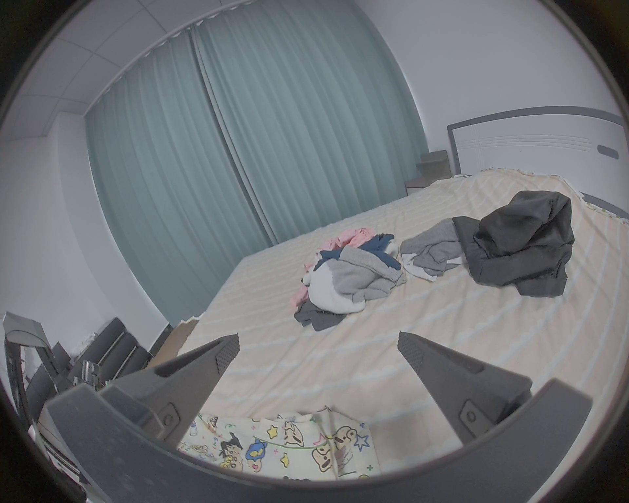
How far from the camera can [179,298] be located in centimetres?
148.7

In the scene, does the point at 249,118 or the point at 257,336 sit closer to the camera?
the point at 257,336

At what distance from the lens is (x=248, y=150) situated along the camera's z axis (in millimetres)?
1144

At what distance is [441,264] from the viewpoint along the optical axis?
1.274 feet

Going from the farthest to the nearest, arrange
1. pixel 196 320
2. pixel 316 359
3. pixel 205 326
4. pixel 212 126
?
pixel 196 320 > pixel 212 126 > pixel 205 326 > pixel 316 359

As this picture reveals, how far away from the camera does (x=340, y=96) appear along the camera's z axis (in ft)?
3.537

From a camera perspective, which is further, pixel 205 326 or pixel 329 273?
pixel 205 326

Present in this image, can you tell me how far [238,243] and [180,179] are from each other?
2.503 ft

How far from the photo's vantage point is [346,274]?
1.428 feet

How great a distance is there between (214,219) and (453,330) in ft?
5.209

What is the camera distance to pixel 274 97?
1.022 metres

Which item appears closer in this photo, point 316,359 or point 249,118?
point 316,359

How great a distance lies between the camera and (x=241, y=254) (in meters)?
1.447

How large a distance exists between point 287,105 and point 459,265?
1488mm

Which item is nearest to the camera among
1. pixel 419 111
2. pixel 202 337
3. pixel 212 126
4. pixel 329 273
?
pixel 329 273

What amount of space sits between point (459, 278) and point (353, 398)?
0.366 meters

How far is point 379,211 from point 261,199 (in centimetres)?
88.5

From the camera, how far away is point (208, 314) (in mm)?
686

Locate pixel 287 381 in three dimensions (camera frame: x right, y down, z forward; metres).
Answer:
(-0.056, 0.265, 0.295)

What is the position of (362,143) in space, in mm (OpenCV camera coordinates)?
(404, -902, 1243)

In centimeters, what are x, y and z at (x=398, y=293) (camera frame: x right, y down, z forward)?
(21.7, 10.7, 40.3)

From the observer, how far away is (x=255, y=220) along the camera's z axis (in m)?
1.361

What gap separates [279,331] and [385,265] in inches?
13.51
